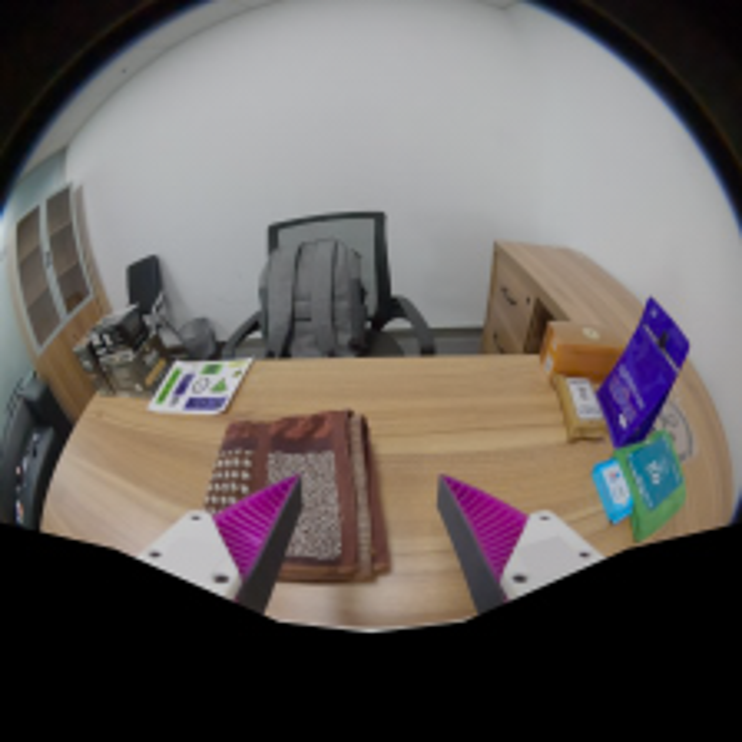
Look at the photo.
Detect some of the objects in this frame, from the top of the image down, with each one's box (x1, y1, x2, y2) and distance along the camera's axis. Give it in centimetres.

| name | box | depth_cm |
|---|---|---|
| black mesh office chair | [222, 212, 437, 358] | 88.4 |
| gray backpack | [258, 238, 368, 358] | 81.4 |
| wooden drawer cabinet | [480, 242, 563, 354] | 87.7 |
| black mesh office chair | [126, 255, 219, 361] | 136.9 |
| orange cardboard box | [540, 321, 626, 381] | 35.9 |
| black box | [99, 335, 172, 398] | 39.6 |
| white green booklet | [149, 358, 252, 414] | 45.7 |
| brown patterned folded cloth | [205, 411, 391, 580] | 23.5 |

